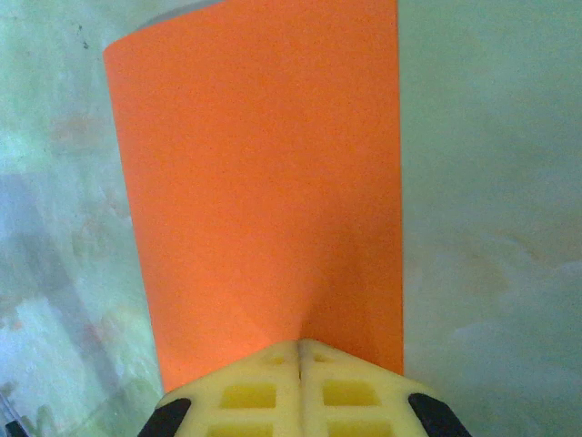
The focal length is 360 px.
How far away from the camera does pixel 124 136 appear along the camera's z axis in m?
0.132

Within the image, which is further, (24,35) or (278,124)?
(24,35)

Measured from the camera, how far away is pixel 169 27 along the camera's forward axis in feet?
0.342

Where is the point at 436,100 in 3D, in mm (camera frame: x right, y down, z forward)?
(25, -21, 63)

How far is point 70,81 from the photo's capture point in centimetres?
15.3

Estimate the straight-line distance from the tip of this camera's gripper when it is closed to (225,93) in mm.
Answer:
73

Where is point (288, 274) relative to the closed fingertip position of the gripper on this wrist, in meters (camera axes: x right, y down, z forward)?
(-0.003, -0.022, 0.001)

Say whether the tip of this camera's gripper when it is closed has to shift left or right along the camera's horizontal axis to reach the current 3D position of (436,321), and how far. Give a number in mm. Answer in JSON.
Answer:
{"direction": "right", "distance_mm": 27}

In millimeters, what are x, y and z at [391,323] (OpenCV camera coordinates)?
(21, 23, 77)

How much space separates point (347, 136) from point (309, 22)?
0.026 meters

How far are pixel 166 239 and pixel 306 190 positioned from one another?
6.7 centimetres

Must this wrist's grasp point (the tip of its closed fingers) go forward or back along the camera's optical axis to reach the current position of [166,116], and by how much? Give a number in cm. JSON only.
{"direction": "forward", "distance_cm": 2.1}

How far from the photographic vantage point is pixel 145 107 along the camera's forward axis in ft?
0.395

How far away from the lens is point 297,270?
0.091 m

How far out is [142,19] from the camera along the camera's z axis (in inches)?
4.42

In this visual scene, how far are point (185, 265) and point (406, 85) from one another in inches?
3.64

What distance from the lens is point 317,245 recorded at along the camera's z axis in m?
0.086

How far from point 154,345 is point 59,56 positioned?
134mm

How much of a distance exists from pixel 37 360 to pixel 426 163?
0.357m

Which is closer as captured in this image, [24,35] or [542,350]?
[542,350]

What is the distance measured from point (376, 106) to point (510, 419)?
0.064m

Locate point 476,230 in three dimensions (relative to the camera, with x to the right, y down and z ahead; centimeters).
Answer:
(3.2, 0.2, 6.3)

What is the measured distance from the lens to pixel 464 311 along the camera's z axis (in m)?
0.067

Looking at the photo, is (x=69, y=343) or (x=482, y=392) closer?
(x=482, y=392)

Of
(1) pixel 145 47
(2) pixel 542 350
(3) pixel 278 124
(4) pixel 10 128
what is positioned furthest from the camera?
(4) pixel 10 128

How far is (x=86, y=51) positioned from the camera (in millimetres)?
139

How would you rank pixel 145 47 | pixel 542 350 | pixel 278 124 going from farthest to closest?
pixel 145 47
pixel 278 124
pixel 542 350
